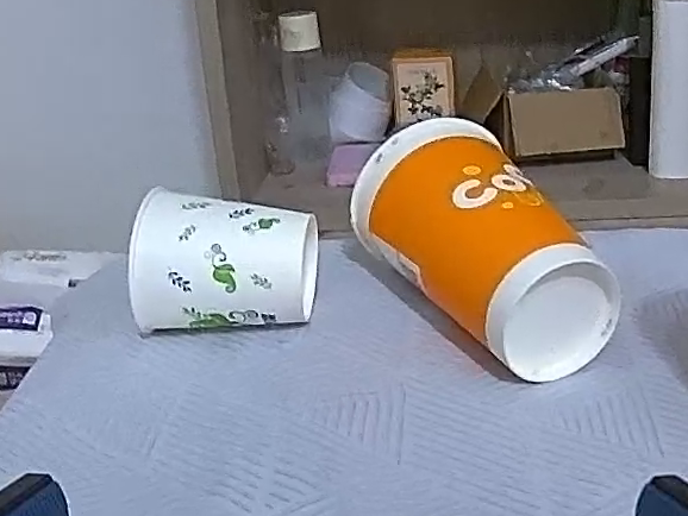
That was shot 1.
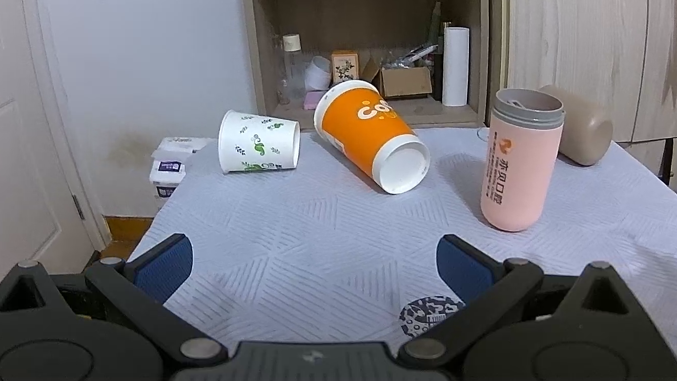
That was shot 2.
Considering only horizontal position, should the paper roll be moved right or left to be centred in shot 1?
Left.

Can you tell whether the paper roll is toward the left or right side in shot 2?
Right.

